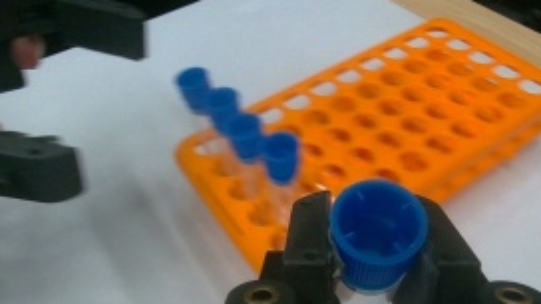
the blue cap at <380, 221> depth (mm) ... 88
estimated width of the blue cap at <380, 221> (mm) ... 17
